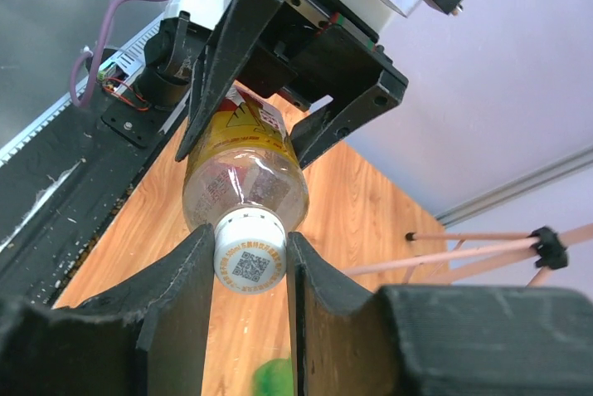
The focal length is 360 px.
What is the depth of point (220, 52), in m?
0.201
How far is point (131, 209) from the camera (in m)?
0.440
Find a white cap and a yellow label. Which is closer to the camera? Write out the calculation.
White cap: pixel (250, 233), depth ≈ 13.3 cm
Yellow label: pixel (247, 125), depth ≈ 19.7 cm
Comparison: 13.3 < 19.7
Closer: white cap
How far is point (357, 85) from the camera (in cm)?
22.0
